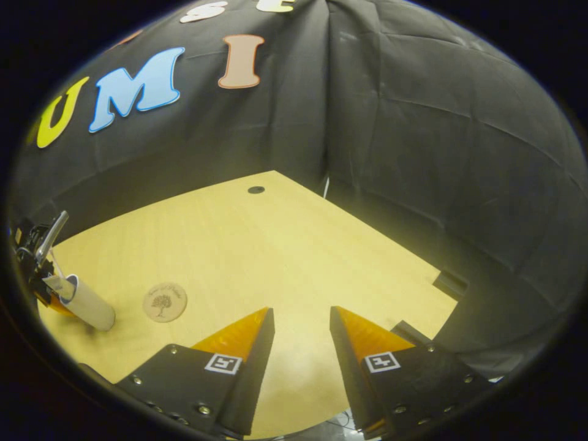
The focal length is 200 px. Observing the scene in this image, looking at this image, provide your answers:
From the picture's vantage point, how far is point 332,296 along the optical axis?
0.28m

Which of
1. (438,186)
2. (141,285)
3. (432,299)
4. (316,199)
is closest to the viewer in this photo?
(432,299)

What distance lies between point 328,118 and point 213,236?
0.56 metres

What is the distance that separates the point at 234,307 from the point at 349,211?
0.52 metres

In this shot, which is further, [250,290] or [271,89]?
[271,89]

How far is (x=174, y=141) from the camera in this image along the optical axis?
0.49 metres

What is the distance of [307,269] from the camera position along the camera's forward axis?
13.30 inches

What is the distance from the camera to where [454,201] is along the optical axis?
341 millimetres

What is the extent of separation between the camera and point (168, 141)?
479 millimetres

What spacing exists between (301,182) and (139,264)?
632 millimetres

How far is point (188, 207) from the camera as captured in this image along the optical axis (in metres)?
0.54

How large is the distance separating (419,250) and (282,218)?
38.2 cm

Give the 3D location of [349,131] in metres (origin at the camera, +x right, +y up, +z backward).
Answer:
(0.168, 0.316, -0.539)

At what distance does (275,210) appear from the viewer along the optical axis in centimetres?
50.1

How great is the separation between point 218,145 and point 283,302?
570 mm

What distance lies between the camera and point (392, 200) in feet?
1.61

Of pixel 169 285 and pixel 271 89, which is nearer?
pixel 169 285

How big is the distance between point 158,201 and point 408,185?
77.1 centimetres

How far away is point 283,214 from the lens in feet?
1.59

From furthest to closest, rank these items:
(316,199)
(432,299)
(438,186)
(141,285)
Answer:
(316,199) > (438,186) > (141,285) > (432,299)

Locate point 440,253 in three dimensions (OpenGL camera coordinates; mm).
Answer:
(377, -96, -402)

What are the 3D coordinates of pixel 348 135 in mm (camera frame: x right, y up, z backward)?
(168, 305, -548)

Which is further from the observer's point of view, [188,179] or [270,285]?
[188,179]
